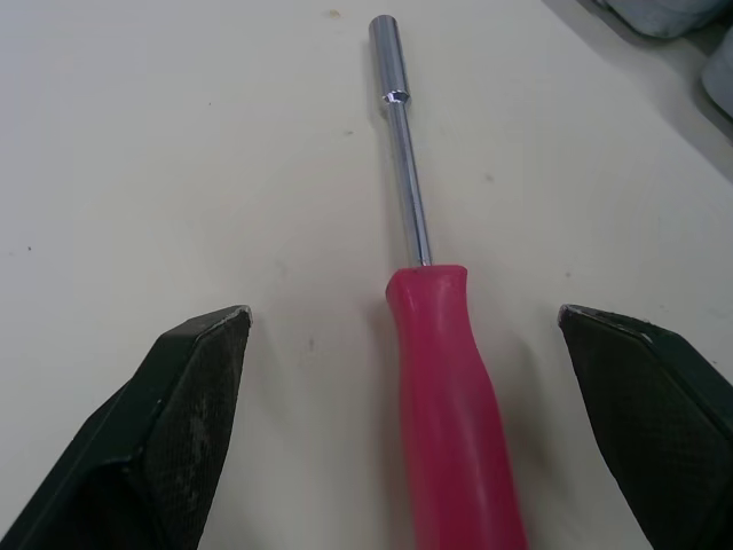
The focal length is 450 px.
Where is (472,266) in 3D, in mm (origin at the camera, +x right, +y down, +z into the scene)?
(27, -3, 115)

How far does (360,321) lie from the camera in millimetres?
108

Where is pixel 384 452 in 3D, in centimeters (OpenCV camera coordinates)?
(0.4, 3.8, 9.8)

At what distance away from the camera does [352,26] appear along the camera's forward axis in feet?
0.46

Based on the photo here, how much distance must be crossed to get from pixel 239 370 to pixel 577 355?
0.07 m

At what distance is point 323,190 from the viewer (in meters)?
0.12

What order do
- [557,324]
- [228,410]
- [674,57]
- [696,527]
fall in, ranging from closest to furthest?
[696,527]
[228,410]
[557,324]
[674,57]

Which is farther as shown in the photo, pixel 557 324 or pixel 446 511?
pixel 557 324

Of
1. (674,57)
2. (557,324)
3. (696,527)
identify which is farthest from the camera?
(674,57)

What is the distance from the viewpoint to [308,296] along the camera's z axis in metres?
0.11

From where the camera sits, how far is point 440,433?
0.08m

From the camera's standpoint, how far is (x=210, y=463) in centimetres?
7.4

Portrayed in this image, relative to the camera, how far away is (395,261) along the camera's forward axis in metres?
0.11

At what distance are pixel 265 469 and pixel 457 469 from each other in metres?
0.04

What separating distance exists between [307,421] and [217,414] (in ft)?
0.09

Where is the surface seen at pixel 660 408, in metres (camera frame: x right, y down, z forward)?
(0.044, 0.020, 0.067)

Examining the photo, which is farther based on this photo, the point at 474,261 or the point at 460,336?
the point at 474,261

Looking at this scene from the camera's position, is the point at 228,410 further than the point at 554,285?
No

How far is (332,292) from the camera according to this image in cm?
11.0

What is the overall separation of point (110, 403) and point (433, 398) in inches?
2.16

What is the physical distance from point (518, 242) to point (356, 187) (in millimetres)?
45

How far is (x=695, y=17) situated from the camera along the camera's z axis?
0.461 ft
